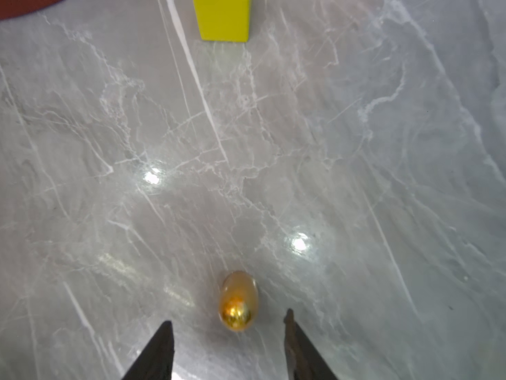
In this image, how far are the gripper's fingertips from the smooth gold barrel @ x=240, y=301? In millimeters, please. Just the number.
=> 14
